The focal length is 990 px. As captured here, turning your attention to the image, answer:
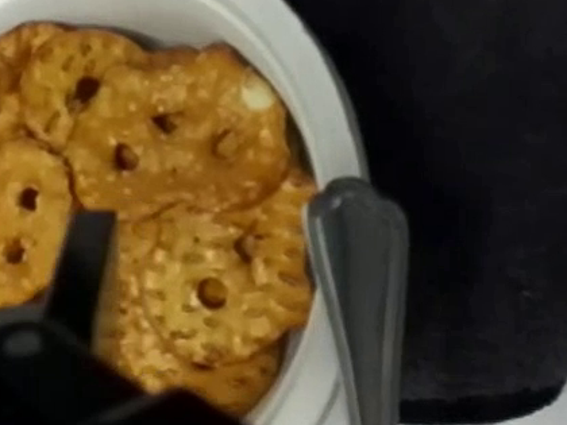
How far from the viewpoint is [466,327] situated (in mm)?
243

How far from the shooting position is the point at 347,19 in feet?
0.87

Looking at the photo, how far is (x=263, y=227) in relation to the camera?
9.61 inches

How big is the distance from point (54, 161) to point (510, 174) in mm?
114

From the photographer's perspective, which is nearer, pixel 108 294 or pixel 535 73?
pixel 108 294

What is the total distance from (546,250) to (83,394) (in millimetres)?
157

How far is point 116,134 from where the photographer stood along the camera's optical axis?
25.2 cm

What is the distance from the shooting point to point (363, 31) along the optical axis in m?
0.26

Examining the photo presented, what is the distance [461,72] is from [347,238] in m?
0.08

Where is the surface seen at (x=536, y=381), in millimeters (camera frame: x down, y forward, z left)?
(38, 236, -57)

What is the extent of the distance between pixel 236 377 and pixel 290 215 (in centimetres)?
4.2

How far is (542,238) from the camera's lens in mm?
240

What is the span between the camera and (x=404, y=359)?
248 millimetres

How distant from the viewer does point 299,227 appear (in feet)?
0.80

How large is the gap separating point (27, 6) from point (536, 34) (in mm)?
131

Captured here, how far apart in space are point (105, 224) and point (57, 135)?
0.12 metres

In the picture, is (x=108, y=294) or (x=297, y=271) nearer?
(x=108, y=294)

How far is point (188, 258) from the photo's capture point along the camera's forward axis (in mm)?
246

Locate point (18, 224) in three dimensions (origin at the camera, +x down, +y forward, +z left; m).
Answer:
(0.003, 0.261, 0.071)

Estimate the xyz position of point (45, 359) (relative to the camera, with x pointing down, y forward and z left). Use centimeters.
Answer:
(1.7, 11.2, 2.7)
